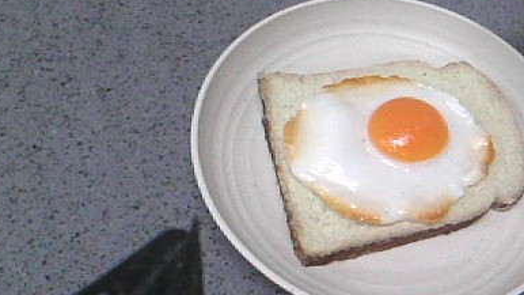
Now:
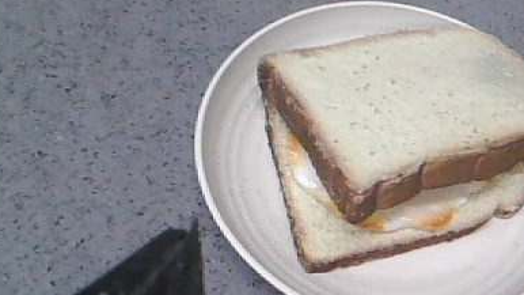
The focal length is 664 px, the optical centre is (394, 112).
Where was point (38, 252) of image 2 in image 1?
[33, 246]
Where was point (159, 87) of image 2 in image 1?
[155, 81]
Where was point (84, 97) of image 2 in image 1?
[80, 90]
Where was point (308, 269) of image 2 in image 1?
[305, 263]
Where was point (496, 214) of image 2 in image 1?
[493, 206]
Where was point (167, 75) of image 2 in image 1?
[163, 68]
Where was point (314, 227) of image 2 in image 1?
[311, 221]
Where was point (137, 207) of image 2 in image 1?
[133, 201]
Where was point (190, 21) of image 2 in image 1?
[187, 14]
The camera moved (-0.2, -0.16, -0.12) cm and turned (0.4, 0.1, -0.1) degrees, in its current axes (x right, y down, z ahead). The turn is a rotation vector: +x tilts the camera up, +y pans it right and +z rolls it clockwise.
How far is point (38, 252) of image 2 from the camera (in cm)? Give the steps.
In image 1: (33, 246)
Lens distortion: small
Corrected for the turn = (33, 246) rotated by (-0.4, -0.1, 0.1) degrees = (31, 250)
Disparity in x = 31 - 38 = -7 px, too small to triangulate
Depth ≈ 29.8 cm
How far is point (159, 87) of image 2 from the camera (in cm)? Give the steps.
In image 1: (155, 81)
Lens distortion: small
Corrected for the turn = (155, 81) rotated by (-0.4, -0.1, 0.1) degrees = (154, 85)
Disparity in x = 154 - 159 = -5 px, too small to triangulate
Depth ≈ 36.4 cm
